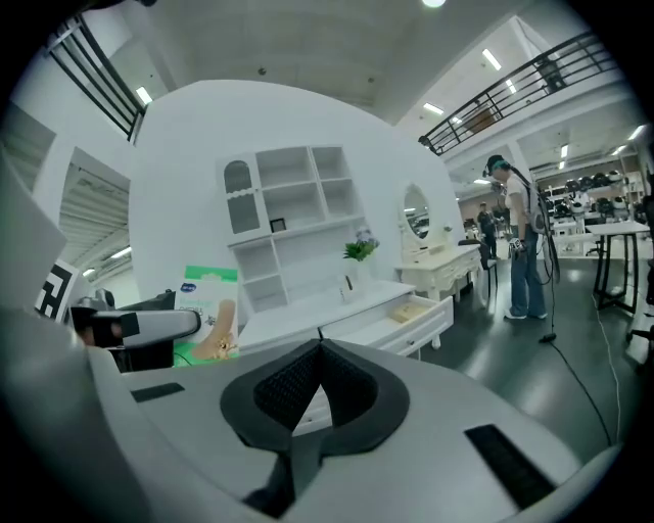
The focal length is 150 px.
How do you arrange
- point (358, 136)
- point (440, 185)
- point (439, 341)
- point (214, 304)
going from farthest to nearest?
point (440, 185), point (358, 136), point (439, 341), point (214, 304)

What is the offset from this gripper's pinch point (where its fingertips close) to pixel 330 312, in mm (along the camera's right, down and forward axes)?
(34, 212, 688)

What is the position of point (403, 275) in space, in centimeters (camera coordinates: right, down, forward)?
(75.8, 13.2, 141.6)

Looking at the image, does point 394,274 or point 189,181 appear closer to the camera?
point 189,181

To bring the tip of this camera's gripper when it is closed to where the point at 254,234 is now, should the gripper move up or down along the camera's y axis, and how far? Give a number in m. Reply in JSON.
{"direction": "up", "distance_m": 0.229}

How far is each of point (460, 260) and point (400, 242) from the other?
623 mm

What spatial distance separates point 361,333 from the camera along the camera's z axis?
0.727 meters

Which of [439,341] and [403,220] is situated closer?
[439,341]

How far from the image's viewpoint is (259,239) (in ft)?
3.120

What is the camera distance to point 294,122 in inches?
46.36

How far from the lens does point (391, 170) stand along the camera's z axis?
4.842 ft

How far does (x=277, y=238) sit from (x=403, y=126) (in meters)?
5.582

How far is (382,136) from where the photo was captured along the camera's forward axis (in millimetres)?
1474

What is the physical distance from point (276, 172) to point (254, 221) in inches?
21.93

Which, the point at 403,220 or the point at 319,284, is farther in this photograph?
the point at 403,220

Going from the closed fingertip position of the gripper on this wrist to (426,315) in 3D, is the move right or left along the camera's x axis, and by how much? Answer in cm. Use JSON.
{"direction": "right", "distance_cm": 41.6}

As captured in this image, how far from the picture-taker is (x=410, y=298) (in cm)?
82.2

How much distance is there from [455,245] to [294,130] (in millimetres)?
2341

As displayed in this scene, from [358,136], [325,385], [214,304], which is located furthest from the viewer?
[358,136]

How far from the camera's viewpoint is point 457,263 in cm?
117.9

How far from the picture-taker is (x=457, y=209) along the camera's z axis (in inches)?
70.65

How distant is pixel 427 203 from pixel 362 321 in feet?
5.415

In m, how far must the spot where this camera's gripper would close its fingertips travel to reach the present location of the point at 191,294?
0.151

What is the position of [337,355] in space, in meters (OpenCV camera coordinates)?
(0.008, 0.059, 0.087)

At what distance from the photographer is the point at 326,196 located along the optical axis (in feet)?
4.253

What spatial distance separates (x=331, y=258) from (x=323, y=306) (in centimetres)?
52.2

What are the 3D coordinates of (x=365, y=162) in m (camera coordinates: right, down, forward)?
(0.403, -0.999, 1.383)
